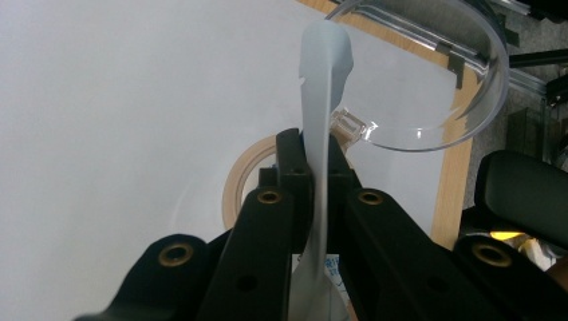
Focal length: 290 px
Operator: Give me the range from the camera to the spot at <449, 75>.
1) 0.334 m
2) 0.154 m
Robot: 1)
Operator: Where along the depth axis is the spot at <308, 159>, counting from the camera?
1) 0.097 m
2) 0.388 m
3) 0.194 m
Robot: 1)
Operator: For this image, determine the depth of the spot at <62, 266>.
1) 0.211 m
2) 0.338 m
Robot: 1)
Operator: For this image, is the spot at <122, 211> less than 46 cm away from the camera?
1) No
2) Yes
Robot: 2)
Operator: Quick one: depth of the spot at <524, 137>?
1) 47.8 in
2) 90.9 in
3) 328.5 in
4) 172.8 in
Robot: 1)
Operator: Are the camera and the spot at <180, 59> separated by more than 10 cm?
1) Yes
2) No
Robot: 1)
